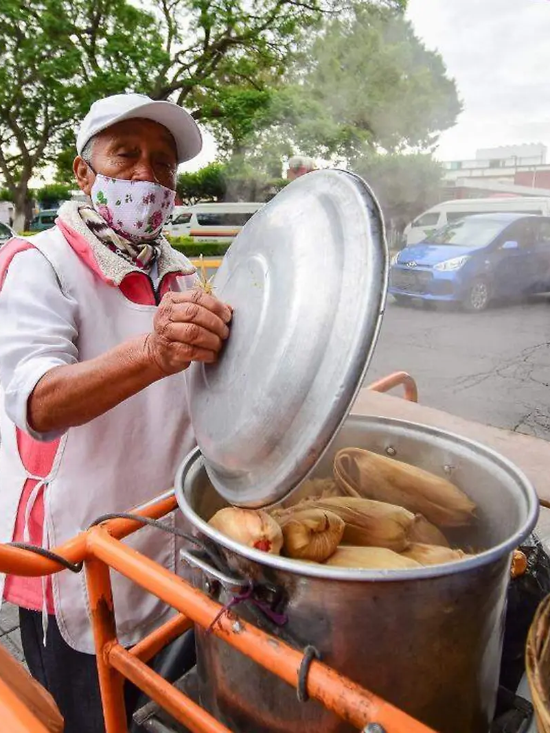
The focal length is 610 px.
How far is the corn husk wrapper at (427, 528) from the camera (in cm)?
120.0
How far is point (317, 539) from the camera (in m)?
1.025
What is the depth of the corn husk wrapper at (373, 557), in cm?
100.9
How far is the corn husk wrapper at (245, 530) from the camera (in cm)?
95.6
